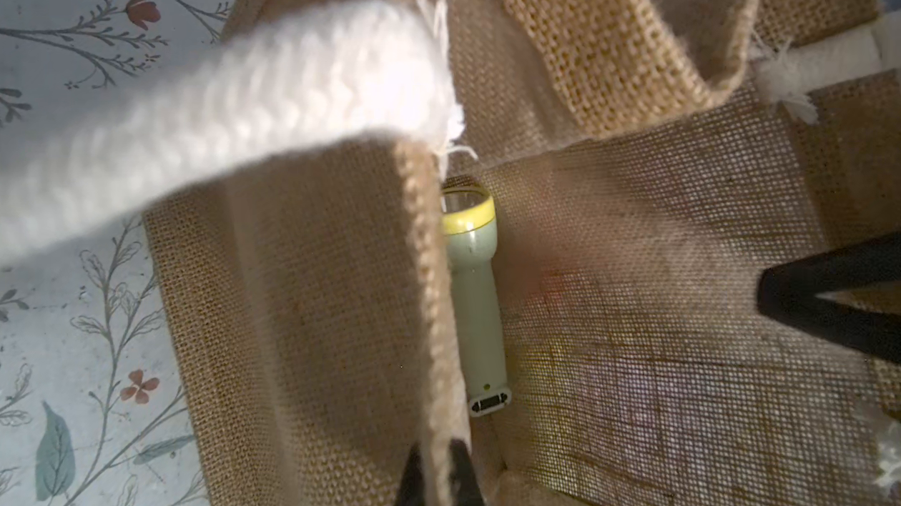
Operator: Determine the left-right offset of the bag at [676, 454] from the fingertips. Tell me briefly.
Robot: From here, 11 centimetres to the right.
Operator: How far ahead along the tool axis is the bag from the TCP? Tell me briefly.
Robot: Approximately 7 centimetres.
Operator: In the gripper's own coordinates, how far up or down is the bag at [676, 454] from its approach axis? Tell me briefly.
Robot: Move the gripper 10 centimetres down.
